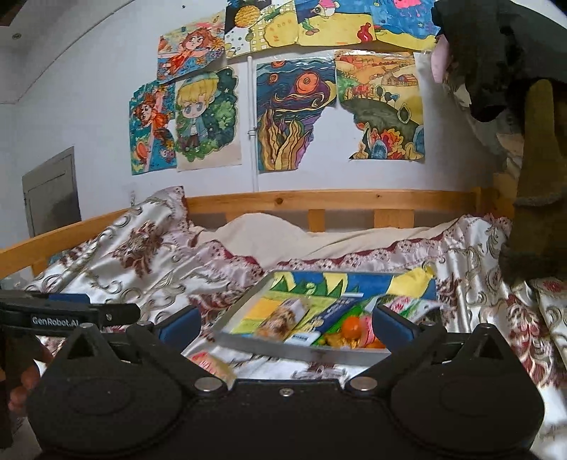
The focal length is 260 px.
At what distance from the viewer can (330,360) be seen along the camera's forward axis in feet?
1.085

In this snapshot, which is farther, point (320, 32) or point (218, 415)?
point (320, 32)

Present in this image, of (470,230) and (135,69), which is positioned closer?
(470,230)

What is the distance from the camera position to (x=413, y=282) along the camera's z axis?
47.9 cm

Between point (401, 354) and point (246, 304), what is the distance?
46.6 cm

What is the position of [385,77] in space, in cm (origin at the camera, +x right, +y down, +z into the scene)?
(30.0, -50.9, 64.9)

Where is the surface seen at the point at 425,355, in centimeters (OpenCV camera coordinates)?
(4.2, 3.3, 6.7)

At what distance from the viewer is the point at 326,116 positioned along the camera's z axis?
2.392ft

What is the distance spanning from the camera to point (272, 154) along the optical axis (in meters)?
0.798

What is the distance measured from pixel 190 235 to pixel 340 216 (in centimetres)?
42.8

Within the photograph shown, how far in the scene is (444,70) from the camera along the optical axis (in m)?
0.431

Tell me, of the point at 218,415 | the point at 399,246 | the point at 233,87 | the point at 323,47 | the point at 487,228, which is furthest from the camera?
the point at 233,87

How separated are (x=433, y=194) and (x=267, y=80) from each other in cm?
61.4

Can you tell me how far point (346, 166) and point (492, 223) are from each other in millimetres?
449

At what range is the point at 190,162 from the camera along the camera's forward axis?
861 mm

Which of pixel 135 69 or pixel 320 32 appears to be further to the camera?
pixel 135 69

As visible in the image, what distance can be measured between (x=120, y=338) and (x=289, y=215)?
27.98 inches

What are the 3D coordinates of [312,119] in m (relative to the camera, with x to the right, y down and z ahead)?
(0.076, -0.380, 0.741)

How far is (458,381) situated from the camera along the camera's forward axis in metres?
0.049

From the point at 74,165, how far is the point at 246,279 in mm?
1201

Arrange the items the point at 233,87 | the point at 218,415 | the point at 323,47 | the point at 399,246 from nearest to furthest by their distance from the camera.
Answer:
the point at 218,415, the point at 399,246, the point at 323,47, the point at 233,87

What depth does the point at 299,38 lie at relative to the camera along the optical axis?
2.154 ft

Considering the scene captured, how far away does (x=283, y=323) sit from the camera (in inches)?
16.11
